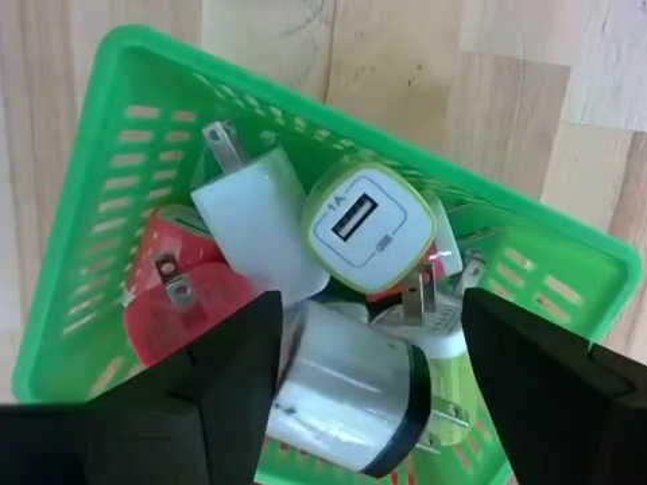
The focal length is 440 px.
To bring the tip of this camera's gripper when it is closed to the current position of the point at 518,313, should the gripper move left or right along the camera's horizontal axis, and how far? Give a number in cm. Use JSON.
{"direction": "right", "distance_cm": 2.4}

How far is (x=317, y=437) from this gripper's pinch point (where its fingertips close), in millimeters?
32

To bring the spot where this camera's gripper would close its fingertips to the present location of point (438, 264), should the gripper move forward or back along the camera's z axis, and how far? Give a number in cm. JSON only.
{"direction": "forward", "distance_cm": 3.4}

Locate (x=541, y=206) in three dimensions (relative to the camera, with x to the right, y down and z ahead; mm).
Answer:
(59, -10, 116)

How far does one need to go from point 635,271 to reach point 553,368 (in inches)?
2.94

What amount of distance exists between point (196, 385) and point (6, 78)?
155 mm

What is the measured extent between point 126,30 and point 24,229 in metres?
0.11

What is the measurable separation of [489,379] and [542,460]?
0.02 metres

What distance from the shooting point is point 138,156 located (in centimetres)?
13.6

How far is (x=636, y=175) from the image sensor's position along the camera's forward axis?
0.17 metres

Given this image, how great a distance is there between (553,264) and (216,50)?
0.14 metres

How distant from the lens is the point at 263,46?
0.510 feet

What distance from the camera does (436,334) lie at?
13.6 centimetres

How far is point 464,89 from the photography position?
0.16 metres

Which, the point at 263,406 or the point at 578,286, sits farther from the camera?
the point at 578,286

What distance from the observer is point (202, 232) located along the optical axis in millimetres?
145

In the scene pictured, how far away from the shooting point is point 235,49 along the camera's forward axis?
0.511ft

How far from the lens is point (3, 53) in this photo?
0.16m

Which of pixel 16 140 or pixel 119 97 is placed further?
pixel 16 140

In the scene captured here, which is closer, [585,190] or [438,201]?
[438,201]

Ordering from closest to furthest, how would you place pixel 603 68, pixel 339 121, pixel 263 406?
pixel 263 406
pixel 339 121
pixel 603 68

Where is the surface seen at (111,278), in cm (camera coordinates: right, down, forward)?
(-7.1, 1.2, 15.1)

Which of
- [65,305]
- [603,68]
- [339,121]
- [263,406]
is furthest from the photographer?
[603,68]

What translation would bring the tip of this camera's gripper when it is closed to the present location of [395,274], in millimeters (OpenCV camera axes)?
(3, -9, 5)

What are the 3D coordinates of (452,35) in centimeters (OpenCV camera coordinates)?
(4.6, -7.4, 15.4)

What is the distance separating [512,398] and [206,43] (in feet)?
0.48

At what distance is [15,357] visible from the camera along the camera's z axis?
193 mm
